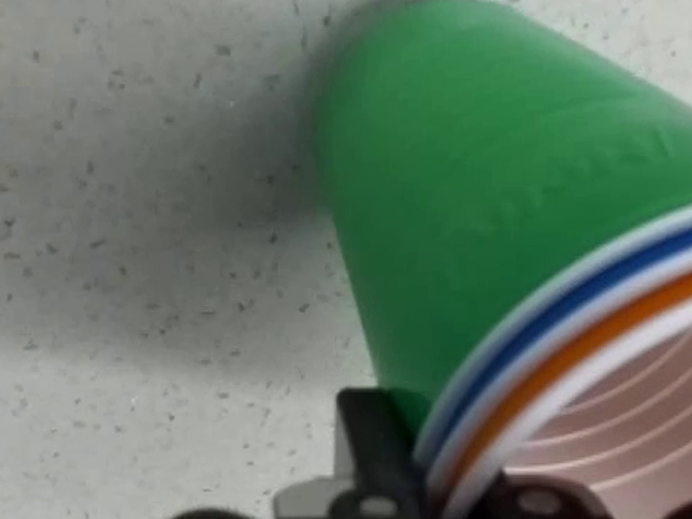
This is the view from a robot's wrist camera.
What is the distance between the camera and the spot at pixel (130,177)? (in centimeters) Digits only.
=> 26.4
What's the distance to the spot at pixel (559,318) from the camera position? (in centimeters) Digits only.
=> 13.6
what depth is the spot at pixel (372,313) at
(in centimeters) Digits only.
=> 18.8
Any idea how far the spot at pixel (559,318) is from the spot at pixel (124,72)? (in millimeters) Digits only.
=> 143
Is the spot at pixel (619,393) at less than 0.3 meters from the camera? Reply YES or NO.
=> YES
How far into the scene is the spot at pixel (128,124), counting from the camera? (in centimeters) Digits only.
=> 25.5
